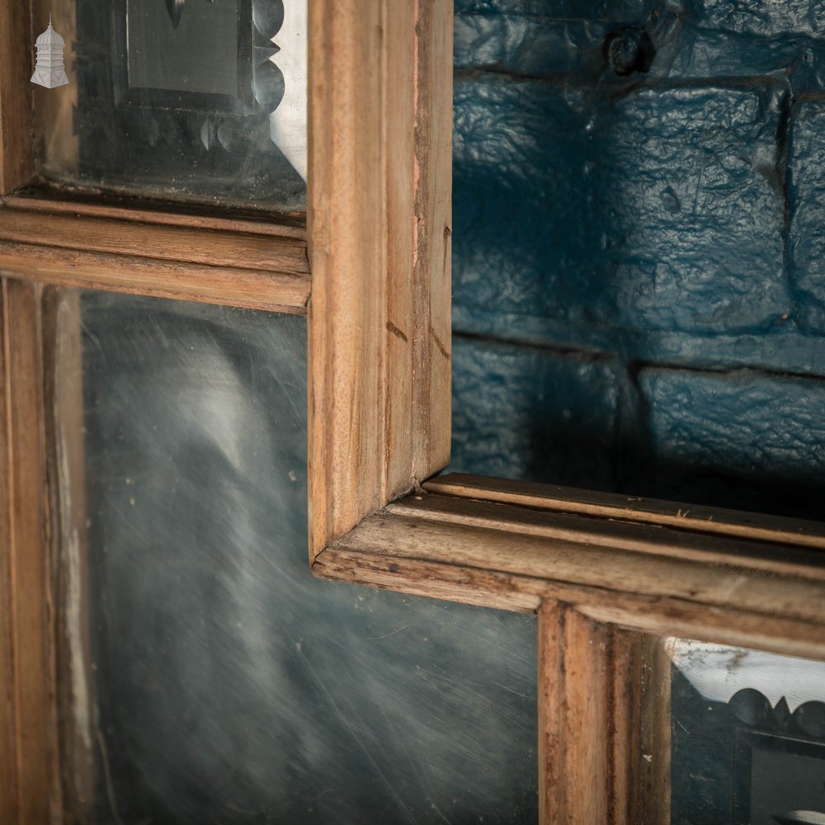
Query: how far away is the painted brick at <619, 205> from the camera in this shot
Round it. Say it as you would aloud.
Result: seventy-nine centimetres
